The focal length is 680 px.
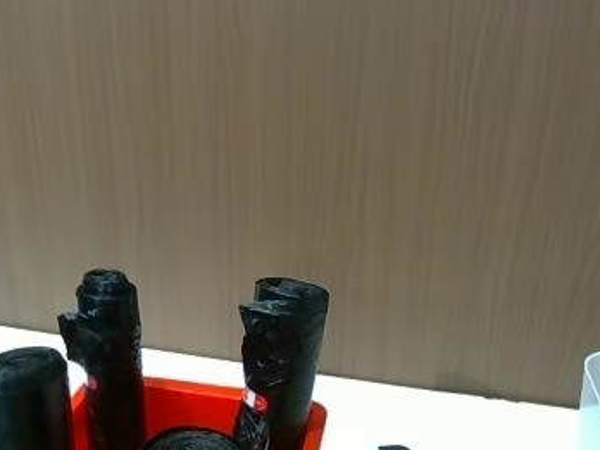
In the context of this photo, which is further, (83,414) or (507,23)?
(507,23)

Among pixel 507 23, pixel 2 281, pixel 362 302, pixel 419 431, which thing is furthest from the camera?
pixel 2 281

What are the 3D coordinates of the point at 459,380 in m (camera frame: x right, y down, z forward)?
(0.142, 0.140, 0.621)

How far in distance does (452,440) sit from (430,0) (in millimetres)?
344

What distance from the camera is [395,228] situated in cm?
59.0

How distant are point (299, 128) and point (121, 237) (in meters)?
0.21

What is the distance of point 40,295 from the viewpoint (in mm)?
688

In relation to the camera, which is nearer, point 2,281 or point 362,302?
point 362,302

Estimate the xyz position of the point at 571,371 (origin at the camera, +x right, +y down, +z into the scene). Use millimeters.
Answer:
(229, 125, 597)

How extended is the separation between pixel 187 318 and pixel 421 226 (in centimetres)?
24.2

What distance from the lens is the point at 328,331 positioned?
0.63 m

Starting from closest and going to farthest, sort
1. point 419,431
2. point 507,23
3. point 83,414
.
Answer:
point 83,414 → point 507,23 → point 419,431

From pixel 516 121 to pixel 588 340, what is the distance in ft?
0.64

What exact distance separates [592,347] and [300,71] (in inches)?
13.07

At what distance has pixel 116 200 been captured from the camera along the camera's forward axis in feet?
2.09

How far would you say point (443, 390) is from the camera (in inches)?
24.70

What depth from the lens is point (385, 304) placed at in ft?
2.01

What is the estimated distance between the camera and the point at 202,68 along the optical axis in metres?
0.58

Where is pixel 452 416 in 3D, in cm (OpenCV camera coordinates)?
(12.9, 16.4, 58.8)

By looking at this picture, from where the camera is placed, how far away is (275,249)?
61.9 centimetres

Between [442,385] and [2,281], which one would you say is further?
[2,281]

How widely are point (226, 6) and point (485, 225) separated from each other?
27.7 cm

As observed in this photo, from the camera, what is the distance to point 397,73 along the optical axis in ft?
1.81
